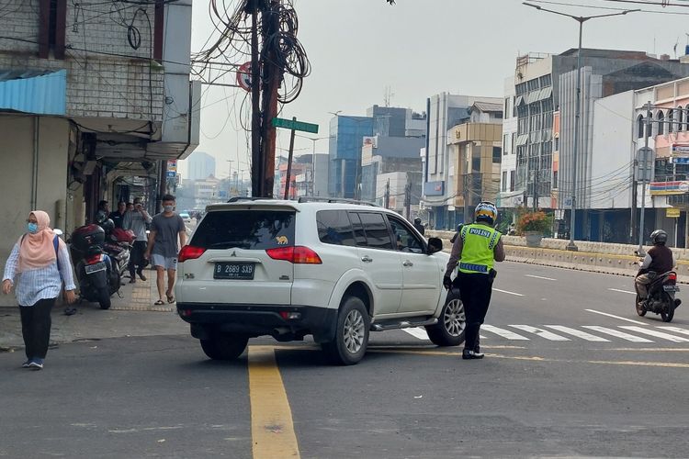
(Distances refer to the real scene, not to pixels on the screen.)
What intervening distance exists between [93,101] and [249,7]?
4.50 metres

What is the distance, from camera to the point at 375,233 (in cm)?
1164

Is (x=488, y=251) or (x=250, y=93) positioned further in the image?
(x=250, y=93)

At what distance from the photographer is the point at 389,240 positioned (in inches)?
467

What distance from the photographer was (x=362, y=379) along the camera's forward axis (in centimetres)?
987

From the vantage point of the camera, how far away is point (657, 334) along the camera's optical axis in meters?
15.0

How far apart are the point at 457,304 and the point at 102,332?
4998 millimetres

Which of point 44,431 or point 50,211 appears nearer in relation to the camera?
point 44,431

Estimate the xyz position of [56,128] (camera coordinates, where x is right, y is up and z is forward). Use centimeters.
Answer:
(-461, 163, 1612)

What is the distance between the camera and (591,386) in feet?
31.4

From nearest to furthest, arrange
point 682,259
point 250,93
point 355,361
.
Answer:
point 355,361, point 250,93, point 682,259

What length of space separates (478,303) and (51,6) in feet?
28.8

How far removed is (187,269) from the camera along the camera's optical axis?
1066cm

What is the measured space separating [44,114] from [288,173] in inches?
263

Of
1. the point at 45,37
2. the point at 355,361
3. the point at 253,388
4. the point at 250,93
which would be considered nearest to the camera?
the point at 253,388

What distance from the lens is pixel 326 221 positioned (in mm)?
10766

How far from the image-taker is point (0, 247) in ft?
52.0

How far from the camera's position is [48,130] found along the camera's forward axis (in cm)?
1608

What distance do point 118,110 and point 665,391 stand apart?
9396mm

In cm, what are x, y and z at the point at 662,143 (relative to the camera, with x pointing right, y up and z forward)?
(2061, 556, 6519)

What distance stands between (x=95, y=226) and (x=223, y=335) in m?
6.18

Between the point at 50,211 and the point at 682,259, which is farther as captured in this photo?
the point at 682,259

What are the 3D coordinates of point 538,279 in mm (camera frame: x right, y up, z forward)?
(5787, -1491, 29984)
